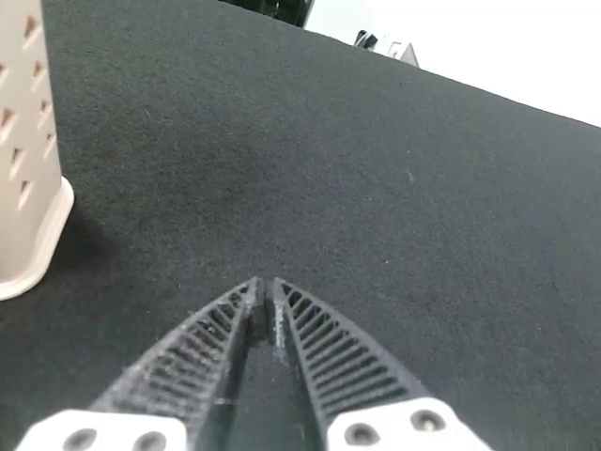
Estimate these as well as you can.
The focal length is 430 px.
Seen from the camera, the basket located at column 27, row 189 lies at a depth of 6.7 inches.
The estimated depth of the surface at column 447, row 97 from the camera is 16.7 inches.
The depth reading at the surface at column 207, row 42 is 13.6 inches.
